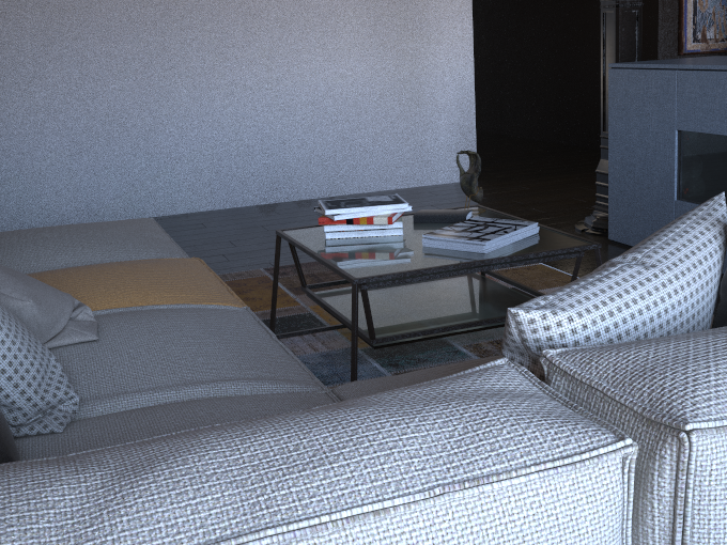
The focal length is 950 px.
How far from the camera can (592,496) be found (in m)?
0.88

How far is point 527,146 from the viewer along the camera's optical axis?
823cm

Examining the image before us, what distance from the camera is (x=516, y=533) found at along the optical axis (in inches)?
33.5

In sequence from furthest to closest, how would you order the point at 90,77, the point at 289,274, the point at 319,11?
the point at 319,11 → the point at 90,77 → the point at 289,274

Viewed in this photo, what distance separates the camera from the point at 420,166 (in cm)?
642

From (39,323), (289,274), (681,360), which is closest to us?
(681,360)

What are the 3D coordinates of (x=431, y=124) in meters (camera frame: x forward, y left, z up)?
(6.38, -0.46, 1.00)

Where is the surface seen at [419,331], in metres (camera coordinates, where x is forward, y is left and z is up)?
(2.62, -0.15, -0.16)

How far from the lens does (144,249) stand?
125 inches

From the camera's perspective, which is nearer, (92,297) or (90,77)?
(92,297)

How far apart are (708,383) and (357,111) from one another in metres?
5.35

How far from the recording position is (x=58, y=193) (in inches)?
222

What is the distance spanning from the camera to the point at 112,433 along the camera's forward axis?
1559mm

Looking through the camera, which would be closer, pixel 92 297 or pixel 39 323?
pixel 39 323

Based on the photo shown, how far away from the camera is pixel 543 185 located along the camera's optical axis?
6214 mm

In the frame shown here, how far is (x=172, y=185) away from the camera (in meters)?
5.86

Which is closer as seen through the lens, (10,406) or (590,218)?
(10,406)

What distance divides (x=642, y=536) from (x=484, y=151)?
7302mm

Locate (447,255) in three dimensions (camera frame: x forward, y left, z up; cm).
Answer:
(267, -24, 5)

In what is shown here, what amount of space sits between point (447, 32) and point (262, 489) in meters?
5.77

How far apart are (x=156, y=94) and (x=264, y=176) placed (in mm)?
844

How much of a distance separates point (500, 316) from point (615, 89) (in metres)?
2.00

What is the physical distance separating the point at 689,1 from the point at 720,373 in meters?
6.51
